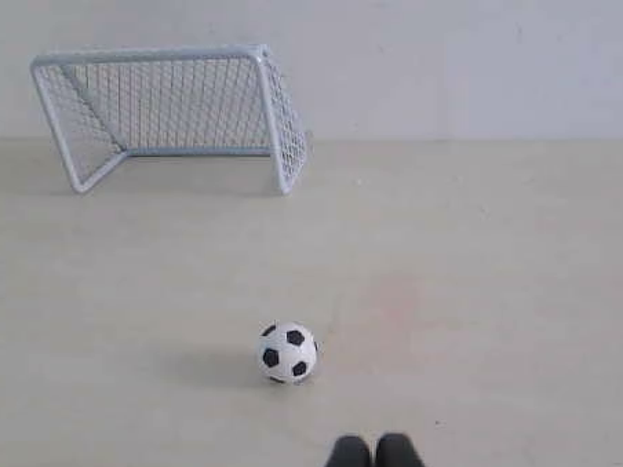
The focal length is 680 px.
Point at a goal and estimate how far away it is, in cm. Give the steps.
Pixel: (182, 102)
Edges: (51, 127), (298, 118)
Size in the image = √((298 − 51)² + (127 − 118)²) = 247 px
Physical size ≈ 22.2 cm
Depth = focal length × physical size / size in the image = 680 × 22.2 / 247 = 61.1 cm
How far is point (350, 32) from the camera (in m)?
0.626
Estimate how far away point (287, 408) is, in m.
0.385
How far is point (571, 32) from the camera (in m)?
0.588
